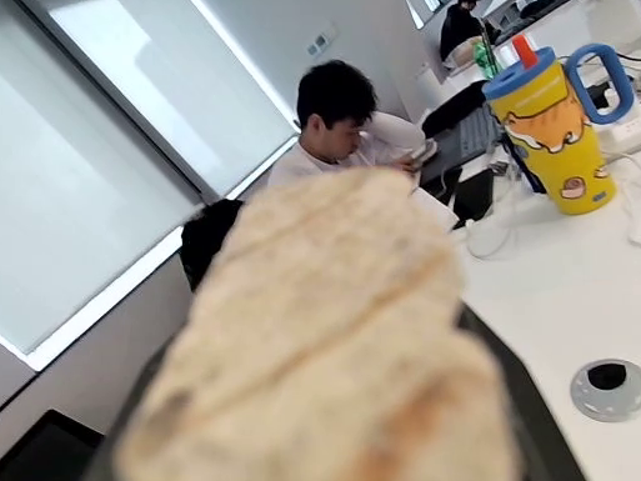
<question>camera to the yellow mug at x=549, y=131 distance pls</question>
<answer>about 17.5 in</answer>
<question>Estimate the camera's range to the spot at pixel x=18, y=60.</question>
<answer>about 68.6 in</answer>
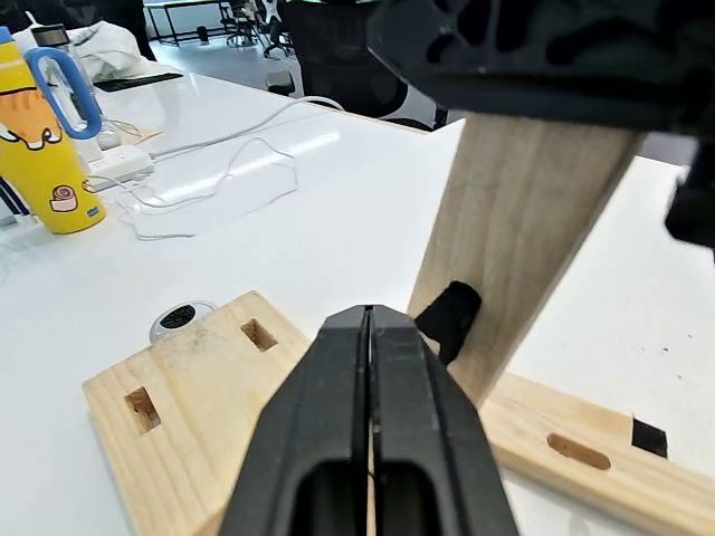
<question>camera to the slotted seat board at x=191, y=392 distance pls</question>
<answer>about 8.8 in</answer>
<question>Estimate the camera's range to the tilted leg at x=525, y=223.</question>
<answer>about 3.6 in</answer>
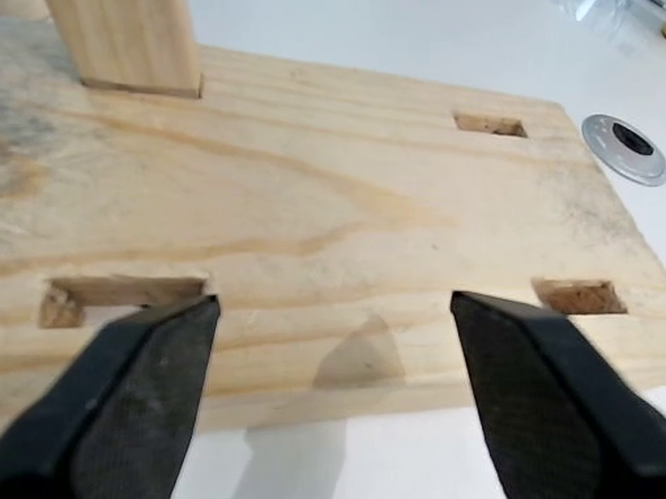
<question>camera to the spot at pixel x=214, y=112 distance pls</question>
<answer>about 5.5 in</answer>
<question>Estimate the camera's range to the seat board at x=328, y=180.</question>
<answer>about 5.3 in</answer>
